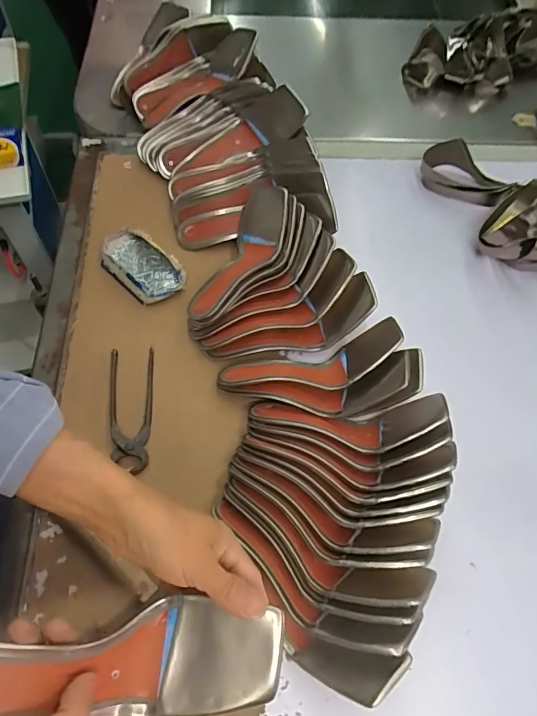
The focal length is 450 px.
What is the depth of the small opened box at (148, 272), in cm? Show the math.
Edge pixels: (110, 236), (175, 295)
Actual size ≈ 12.5 cm
Apparent size = √((175 − 110)² + (295 − 236)²) = 88 px
Distance from the camera = focal length × actual size ÷ apparent size = 450 × 12.5 ÷ 88 = 63.9 cm
